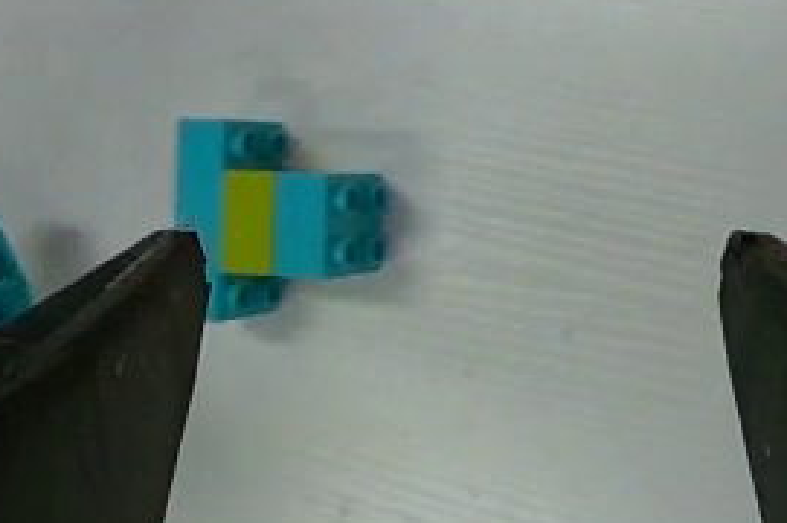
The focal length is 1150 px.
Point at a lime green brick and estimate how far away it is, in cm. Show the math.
Location: (245, 187)
Opposite edges: (245, 275), (250, 173)
Apparent span = √((250 - 245)² + (275 - 173)²) = 102 px
True span ≈ 3.1 cm
Depth = focal length × true span / apparent span = 1150 × 3.1 / 102 = 35.0 cm
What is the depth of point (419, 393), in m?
0.355
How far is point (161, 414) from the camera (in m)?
0.131
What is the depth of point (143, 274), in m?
0.126
